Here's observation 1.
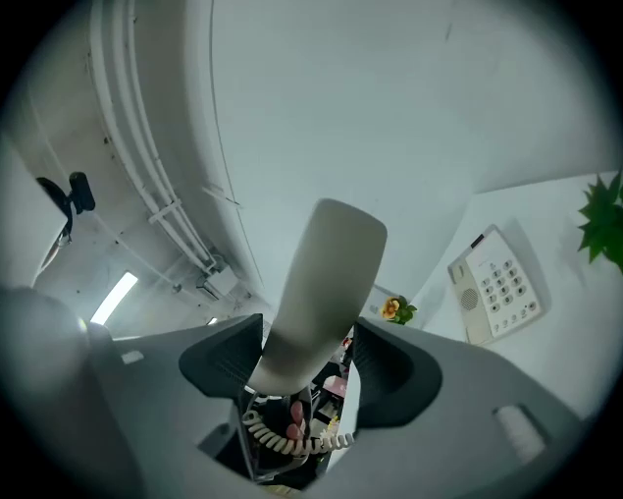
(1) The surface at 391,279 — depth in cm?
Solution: about 87.8 centimeters
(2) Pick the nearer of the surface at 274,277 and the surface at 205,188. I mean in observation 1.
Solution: the surface at 205,188
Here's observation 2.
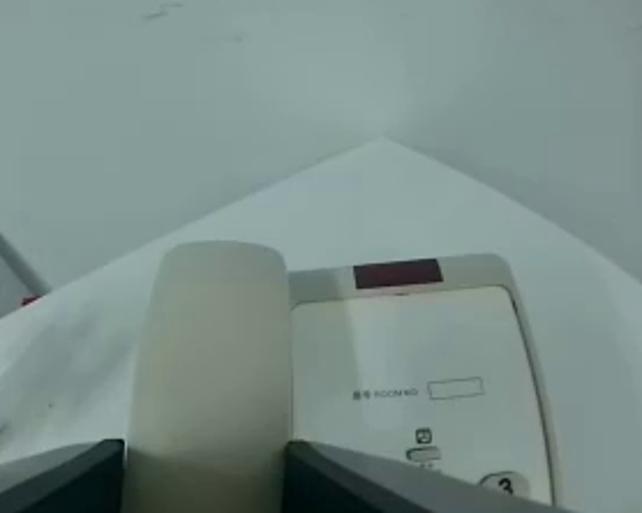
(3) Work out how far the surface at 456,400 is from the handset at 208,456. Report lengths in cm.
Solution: about 9.7 centimeters
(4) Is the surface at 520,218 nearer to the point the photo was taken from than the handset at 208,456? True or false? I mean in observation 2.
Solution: false
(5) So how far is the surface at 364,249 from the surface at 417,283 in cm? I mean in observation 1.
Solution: about 95.2 centimeters
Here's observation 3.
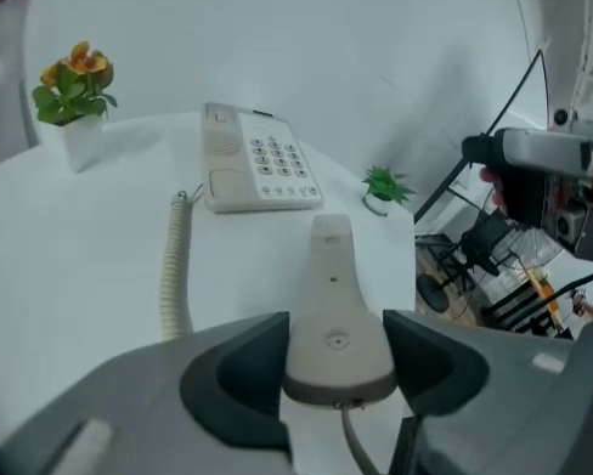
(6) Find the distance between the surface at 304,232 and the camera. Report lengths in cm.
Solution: about 23.8 centimeters
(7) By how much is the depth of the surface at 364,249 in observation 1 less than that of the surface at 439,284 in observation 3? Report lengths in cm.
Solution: 127.2 centimeters
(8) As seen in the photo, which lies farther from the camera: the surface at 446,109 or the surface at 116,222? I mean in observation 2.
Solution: the surface at 116,222
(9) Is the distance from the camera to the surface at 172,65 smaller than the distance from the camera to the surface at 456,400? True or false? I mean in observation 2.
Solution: false
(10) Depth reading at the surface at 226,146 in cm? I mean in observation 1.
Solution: about 77.9 centimeters
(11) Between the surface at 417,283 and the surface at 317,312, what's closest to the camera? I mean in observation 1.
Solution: the surface at 317,312
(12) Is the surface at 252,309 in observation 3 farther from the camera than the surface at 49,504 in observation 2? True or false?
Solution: true
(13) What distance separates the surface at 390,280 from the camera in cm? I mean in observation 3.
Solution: about 23.1 centimeters
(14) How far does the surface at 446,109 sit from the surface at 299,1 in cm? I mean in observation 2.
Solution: about 18.9 centimeters
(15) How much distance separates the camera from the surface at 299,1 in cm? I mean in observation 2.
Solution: about 30.9 centimeters
